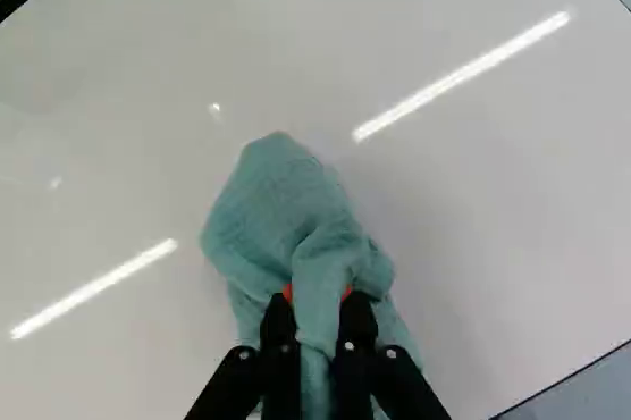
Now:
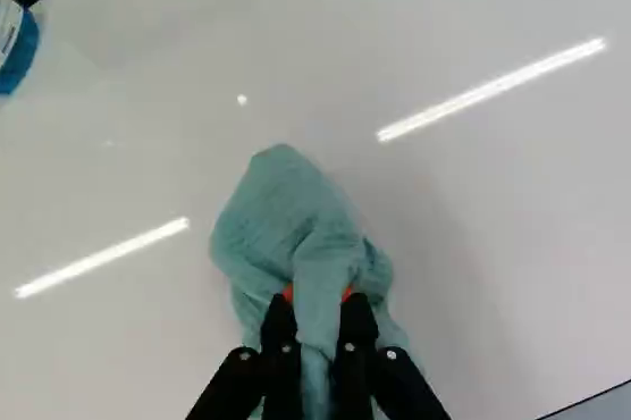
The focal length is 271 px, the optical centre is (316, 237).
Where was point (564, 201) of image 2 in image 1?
[471, 204]
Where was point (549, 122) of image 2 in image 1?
[449, 124]
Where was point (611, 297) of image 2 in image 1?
[527, 297]
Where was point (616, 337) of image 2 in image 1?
[537, 337]
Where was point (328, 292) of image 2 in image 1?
moved
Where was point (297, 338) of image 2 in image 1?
on the gripper
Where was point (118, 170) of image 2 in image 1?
[41, 223]
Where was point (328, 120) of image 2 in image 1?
[235, 148]
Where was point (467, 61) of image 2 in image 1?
[363, 72]
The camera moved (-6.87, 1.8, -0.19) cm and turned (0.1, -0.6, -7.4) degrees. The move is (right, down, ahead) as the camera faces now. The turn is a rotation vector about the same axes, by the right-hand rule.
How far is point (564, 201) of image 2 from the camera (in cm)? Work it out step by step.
In image 1: (471, 204)
Lens distortion: small
Corrected for the turn = (471, 204) rotated by (-0.1, 0.6, 7.4) degrees = (478, 225)
Shift in x = 478 - 564 = -86 px
Pixels from centre = 478 - 316 = 162 px
Depth = (focal length * move right - pixels from centre * move ahead) / shift = (271 * (-6.87) - 162 * (-0.19)) / (-86) = (-1861.77 - (-30.78)) / (-86) = -1830.99 / (-86) = 21.3 cm
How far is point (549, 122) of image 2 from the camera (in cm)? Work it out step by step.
In image 1: (449, 124)
Lens distortion: small
Corrected for the turn = (449, 124) rotated by (-0.1, 0.6, 7.4) degrees = (466, 142)
Shift in x = 466 - 549 = -83 px
Pixels from centre = 466 - 316 = 150 px
Depth = (focal length * move right - pixels from centre * move ahead) / shift = (271 * (-6.87) - 150 * (-0.19)) / (-83) = (-1861.77 - (-28.5)) / (-83) = -1833.27 / (-83) = 22.1 cm
